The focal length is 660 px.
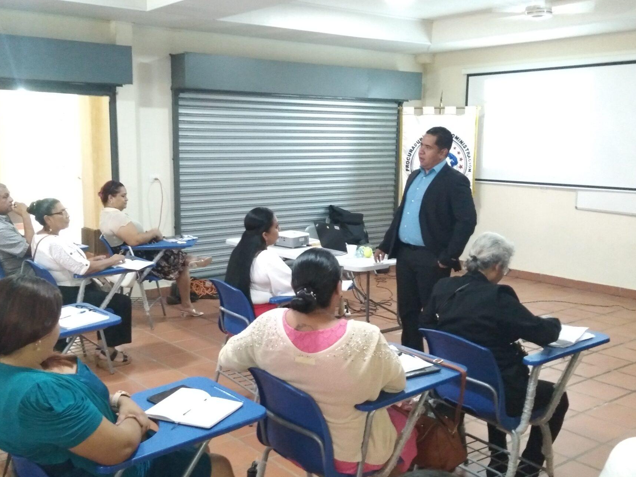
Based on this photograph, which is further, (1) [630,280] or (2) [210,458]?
(1) [630,280]

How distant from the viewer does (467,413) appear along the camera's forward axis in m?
2.82

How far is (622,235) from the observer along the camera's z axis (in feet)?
22.2

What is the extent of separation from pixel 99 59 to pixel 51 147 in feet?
9.35

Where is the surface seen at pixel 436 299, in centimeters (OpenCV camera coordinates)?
(52, 27, 294)

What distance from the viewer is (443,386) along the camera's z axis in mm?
2830

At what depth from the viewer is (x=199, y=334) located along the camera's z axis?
5.24 m

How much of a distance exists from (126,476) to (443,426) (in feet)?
4.02

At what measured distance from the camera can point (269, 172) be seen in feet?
23.4

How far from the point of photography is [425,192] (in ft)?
13.5

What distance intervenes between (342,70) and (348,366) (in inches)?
225

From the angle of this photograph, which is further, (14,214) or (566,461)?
(14,214)

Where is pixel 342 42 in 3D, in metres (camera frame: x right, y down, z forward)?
(0.26, -2.09, 7.09)

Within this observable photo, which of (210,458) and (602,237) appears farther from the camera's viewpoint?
(602,237)

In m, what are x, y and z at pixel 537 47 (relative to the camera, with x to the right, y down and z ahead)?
(2.36, -2.05, 7.23)

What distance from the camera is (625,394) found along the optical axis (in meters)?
4.16

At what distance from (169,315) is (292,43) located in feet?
10.6

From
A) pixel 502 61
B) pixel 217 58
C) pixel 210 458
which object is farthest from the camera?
pixel 502 61

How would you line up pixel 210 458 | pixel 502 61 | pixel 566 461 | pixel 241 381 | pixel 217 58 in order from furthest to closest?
pixel 502 61 > pixel 217 58 > pixel 241 381 > pixel 566 461 > pixel 210 458

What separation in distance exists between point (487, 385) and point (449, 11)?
508 cm

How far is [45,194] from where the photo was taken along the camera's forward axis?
324 inches

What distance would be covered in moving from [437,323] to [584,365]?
7.57ft

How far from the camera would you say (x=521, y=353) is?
8.78ft
